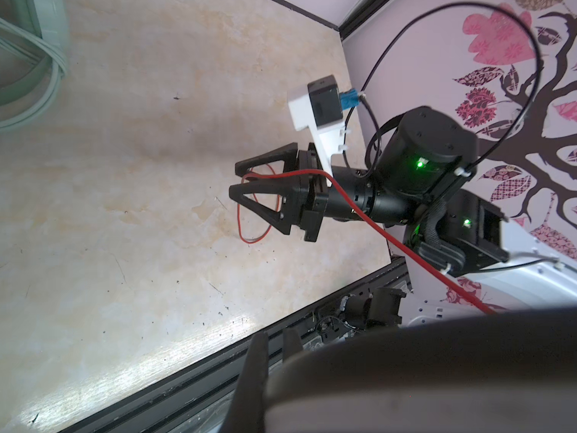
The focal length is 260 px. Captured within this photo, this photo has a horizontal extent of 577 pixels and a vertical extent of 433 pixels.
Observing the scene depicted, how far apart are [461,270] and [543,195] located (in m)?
0.483

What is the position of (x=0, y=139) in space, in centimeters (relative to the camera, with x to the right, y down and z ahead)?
(-35.1, -8.7, 28.4)

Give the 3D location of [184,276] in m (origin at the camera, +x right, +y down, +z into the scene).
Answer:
(-0.168, 0.088, 0.404)

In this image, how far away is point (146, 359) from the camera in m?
0.357

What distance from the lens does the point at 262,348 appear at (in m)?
0.085

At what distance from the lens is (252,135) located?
1.741 feet

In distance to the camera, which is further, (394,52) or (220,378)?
(394,52)

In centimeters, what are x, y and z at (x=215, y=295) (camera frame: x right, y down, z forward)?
(-12.5, 12.4, 43.3)

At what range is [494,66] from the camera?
611 mm

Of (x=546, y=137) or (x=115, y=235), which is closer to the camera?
(x=115, y=235)

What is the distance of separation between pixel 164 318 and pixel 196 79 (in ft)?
1.292

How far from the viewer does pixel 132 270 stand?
0.358m

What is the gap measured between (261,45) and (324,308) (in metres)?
0.583

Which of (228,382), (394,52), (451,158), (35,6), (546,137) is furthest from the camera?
(394,52)

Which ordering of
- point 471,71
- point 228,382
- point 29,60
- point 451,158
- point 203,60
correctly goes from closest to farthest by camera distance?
point 451,158 < point 29,60 < point 228,382 < point 203,60 < point 471,71

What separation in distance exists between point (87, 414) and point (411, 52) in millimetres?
987

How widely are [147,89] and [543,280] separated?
56.6 centimetres

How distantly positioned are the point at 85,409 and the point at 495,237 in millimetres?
502

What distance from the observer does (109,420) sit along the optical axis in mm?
323

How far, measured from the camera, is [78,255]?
12.62 inches

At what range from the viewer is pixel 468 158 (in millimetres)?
223

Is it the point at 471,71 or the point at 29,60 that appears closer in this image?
the point at 29,60

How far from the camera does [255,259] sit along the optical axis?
495 millimetres
